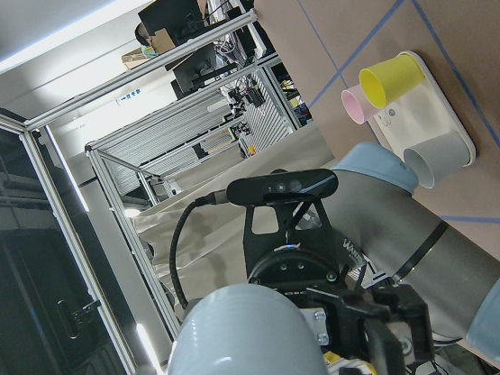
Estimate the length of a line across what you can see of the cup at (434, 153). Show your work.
Real span ≈ 6.4 cm
Opposite edges: (426, 141), (450, 174)
Apparent span = √((450 − 426)² + (174 − 141)²) = 41 px
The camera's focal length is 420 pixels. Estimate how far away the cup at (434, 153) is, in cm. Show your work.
Depth = focal length × real span / apparent span = 420 × 6.4 / 41 = 65.6 cm
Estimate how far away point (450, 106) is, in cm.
67.6
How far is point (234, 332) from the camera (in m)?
0.155
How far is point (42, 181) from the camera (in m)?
1.427
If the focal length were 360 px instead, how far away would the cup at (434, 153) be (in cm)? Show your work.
Depth = focal length × real span / apparent span = 360 × 6.4 / 41 = 56.2 cm
